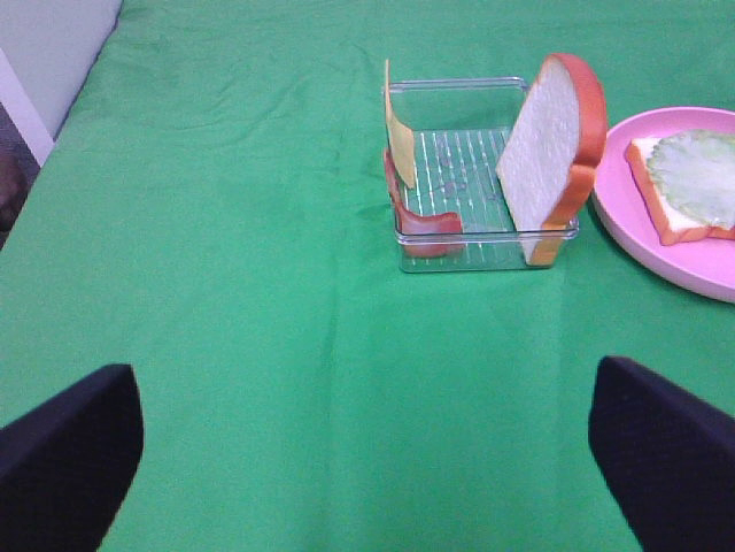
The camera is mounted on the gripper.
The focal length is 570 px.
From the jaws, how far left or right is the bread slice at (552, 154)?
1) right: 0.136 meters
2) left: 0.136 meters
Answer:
1)
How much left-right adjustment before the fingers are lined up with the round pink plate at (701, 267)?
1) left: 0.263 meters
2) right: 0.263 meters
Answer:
2)
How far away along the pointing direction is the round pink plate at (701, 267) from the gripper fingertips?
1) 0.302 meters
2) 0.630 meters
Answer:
1)
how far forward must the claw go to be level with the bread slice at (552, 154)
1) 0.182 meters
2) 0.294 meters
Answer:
2)
